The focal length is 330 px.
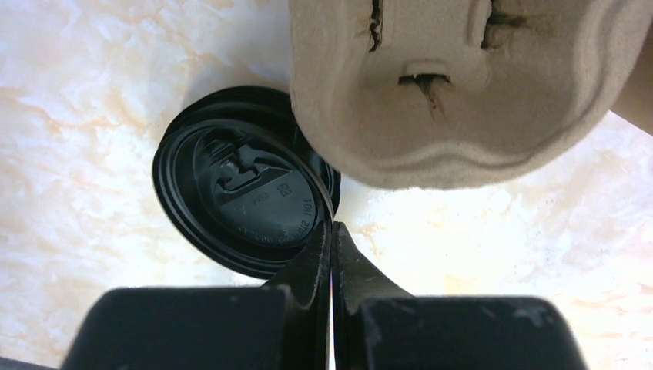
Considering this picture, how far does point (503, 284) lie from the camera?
253 millimetres

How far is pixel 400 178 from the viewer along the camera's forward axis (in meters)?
0.12

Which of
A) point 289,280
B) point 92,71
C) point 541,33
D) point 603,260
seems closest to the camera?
point 289,280

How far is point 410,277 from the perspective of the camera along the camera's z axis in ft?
0.81

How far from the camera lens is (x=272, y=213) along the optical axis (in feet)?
0.61

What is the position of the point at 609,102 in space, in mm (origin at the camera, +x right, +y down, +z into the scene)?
(90, -27, 107)

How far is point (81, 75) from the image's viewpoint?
175 mm

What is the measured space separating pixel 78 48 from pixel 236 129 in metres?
0.09

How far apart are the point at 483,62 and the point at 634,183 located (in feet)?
0.51

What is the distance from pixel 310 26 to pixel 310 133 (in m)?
0.03

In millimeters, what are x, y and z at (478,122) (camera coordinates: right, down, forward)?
(56, -24, 127)

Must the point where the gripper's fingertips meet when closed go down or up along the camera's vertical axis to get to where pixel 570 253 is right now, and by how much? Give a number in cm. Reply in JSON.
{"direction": "down", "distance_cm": 3.0}

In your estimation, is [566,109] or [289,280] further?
[566,109]

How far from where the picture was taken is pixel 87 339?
0.03 meters

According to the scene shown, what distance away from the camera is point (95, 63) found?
0.565ft

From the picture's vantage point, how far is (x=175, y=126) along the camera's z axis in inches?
6.29

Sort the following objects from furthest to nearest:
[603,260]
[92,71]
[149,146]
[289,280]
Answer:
[603,260] → [149,146] → [92,71] → [289,280]

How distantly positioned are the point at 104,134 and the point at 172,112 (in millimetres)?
45

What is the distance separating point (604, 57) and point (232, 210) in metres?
0.17

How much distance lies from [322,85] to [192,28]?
3.97 inches

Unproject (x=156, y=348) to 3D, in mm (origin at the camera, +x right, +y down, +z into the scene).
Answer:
(-16, 15, 30)

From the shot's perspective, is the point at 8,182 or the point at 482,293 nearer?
the point at 8,182

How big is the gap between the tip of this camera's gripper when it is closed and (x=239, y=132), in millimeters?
67

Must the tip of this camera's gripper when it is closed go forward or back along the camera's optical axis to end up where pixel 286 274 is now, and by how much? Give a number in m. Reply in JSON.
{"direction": "back", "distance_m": 0.062}

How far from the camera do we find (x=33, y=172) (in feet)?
0.67

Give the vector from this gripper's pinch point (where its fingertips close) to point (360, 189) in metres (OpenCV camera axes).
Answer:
(0.018, -0.017, 0.061)

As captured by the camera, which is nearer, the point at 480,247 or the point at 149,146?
the point at 149,146
